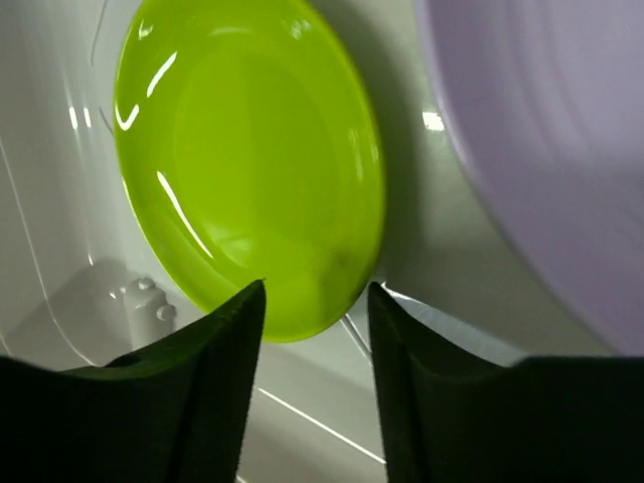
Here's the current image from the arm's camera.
Q1. Along the camera's viewing axis, how much farther is the spot at column 219, row 225 than the lime plate at pixel column 252, row 161 (m)?
A1. around 0.026 m

